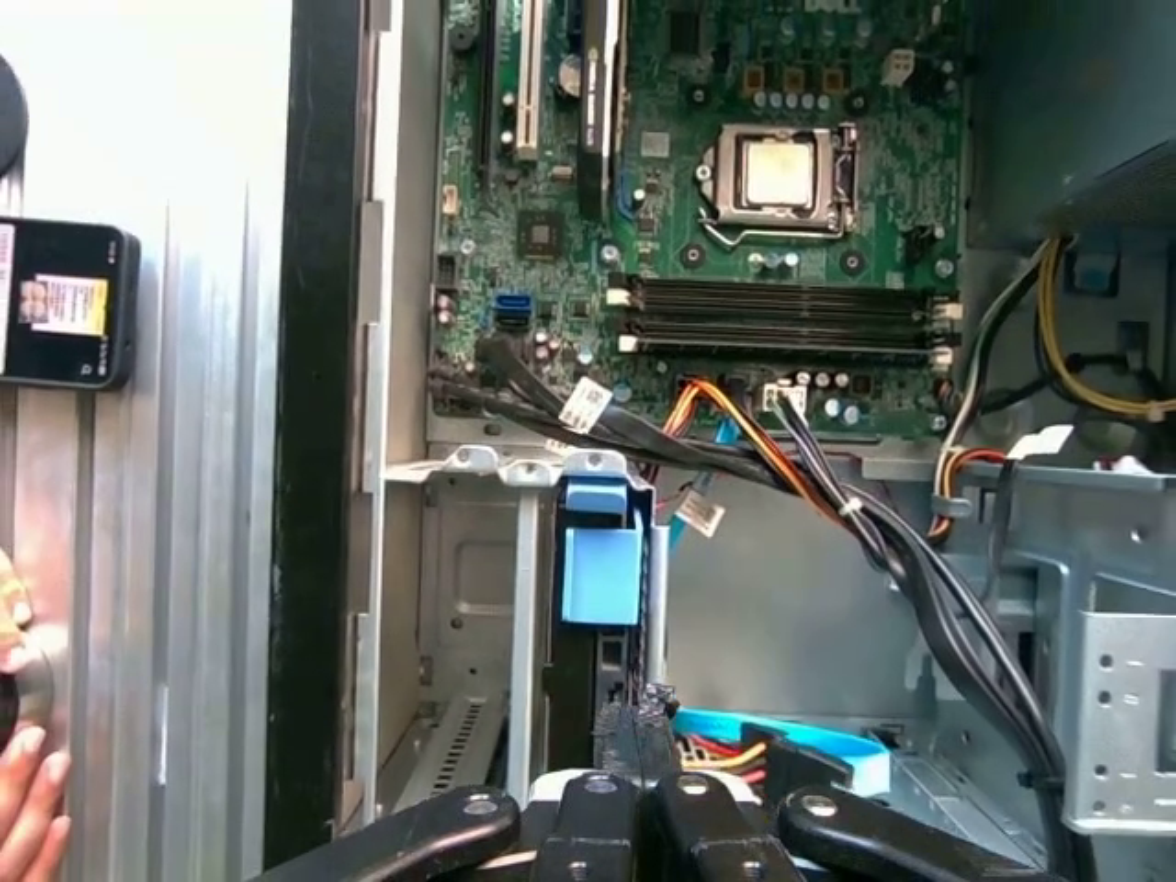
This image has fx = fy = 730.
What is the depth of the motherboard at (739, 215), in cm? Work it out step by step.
Physical size ≈ 24.2 cm
Edges: (440, 207), (958, 222)
Apparent size = √((958 - 440)² + (222 - 207)²) = 518 px
Distance from the camera = focal length · physical size / apparent size = 730 · 24.2 / 518 = 34.1 cm
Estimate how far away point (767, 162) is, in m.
0.333
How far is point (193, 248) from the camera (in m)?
0.356
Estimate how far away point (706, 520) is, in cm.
29.9
